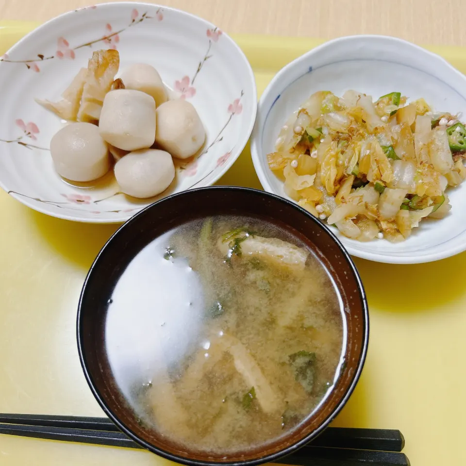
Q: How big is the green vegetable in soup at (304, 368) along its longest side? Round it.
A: 2 centimetres
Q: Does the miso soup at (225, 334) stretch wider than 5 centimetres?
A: Yes
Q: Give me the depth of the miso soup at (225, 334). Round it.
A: 25 centimetres
